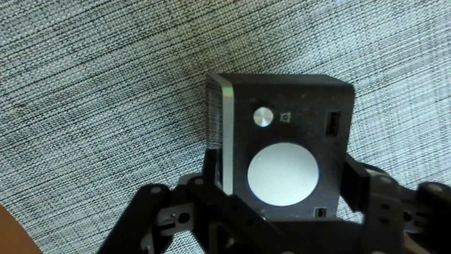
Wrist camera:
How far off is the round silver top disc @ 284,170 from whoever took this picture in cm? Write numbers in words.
Fourteen centimetres.
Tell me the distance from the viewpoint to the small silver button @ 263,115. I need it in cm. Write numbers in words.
Fourteen centimetres.
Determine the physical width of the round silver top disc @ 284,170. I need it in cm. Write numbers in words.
Four centimetres.
